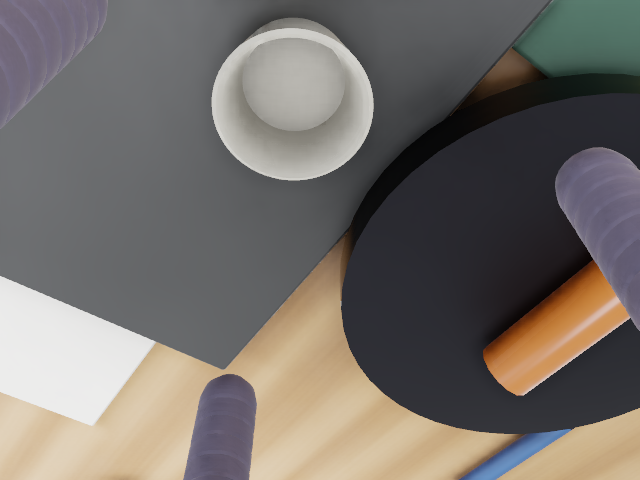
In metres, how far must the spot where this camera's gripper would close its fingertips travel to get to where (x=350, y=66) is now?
0.052

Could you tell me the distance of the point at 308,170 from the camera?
0.185 metres

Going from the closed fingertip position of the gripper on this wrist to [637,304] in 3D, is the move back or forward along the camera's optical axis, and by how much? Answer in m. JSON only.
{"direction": "back", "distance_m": 0.045}

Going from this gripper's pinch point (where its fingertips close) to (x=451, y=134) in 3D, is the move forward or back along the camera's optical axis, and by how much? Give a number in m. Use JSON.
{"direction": "forward", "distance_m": 0.057}

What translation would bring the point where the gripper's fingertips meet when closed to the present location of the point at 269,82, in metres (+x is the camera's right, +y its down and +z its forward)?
(-0.012, -0.044, 0.048)

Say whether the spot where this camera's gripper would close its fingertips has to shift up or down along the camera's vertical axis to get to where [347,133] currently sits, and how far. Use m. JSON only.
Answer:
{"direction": "up", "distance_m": 0.027}

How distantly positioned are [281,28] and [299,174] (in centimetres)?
4.6

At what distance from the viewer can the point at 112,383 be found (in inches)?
12.17

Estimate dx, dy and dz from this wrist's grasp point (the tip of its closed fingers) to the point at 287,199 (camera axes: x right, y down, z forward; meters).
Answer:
(-0.008, -0.008, 0.085)

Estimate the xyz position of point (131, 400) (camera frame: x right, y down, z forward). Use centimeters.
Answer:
(-10.5, 8.9, 32.2)

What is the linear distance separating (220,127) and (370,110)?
0.149ft

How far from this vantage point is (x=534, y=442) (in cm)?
33.0

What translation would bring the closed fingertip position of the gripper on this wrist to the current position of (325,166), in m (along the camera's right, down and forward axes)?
(0.006, -0.016, 0.043)

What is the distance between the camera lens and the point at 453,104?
20.4 centimetres

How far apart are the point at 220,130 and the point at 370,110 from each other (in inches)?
1.79

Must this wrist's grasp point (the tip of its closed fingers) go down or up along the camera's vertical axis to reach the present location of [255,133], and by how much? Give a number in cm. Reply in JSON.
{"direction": "up", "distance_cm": 2.8}

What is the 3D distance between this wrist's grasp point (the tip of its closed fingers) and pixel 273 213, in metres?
0.090

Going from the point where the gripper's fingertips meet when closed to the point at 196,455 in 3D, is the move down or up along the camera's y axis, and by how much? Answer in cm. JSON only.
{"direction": "down", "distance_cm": 6.3}

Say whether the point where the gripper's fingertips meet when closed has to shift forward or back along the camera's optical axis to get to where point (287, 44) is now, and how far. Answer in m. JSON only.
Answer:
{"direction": "forward", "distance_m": 0.041}

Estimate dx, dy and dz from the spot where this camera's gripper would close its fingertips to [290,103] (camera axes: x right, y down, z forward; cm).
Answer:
(-0.5, -3.8, 5.2)
